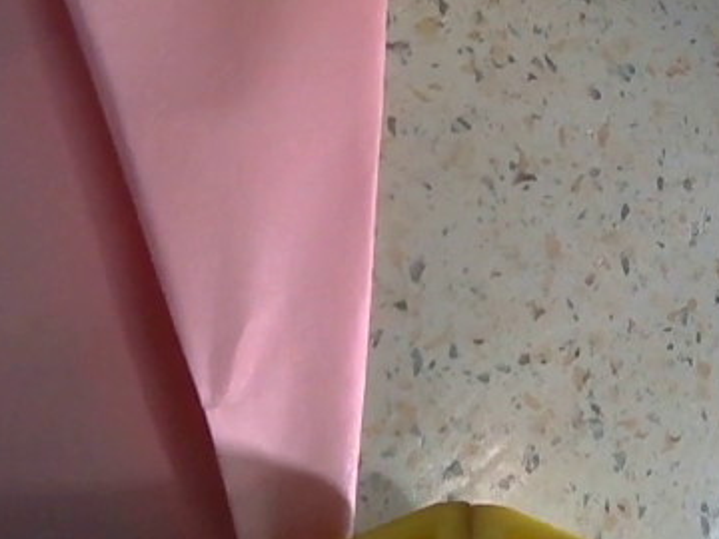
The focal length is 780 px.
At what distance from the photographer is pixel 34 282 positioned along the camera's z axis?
8.2cm

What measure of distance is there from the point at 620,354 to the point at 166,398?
0.214 ft

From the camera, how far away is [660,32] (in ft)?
0.413

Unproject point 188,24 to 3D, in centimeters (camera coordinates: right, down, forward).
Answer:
(-1.9, -2.8, 9.1)

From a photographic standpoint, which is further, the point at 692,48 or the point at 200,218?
the point at 692,48

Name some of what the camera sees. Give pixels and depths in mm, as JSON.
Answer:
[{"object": "pink paper sheet", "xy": [178, 148], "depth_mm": 89}]

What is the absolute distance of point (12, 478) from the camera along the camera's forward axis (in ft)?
0.259

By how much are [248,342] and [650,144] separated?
7.3 cm

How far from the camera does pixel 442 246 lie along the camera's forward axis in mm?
102

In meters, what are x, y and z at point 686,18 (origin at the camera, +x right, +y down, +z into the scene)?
(0.057, -0.044, 0.129)

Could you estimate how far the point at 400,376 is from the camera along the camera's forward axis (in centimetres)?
9.7

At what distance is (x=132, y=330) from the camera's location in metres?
0.085

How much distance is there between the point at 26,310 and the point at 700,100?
0.108 metres

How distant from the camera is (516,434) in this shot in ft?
0.339

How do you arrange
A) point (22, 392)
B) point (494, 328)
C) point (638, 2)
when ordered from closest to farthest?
point (22, 392), point (494, 328), point (638, 2)

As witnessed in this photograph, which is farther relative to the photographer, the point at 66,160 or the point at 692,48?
the point at 692,48

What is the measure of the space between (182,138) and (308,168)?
0.050ft

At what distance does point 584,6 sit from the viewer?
119 mm
